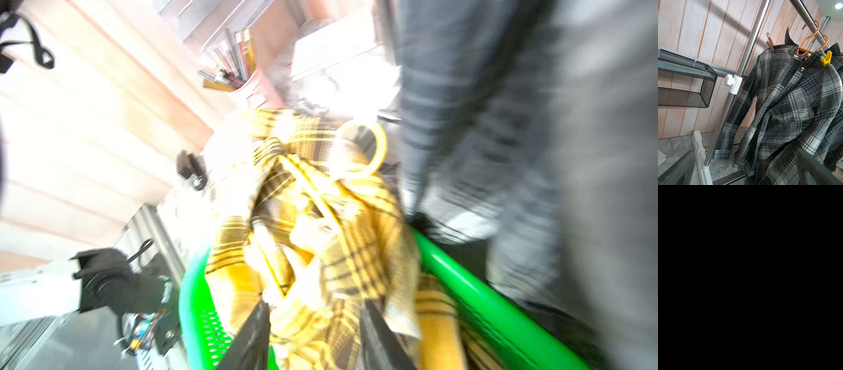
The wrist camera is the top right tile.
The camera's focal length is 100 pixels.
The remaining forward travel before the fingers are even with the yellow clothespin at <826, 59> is 259 mm.
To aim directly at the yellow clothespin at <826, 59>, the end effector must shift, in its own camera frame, up.
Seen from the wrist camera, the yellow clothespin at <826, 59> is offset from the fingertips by 242 mm right.
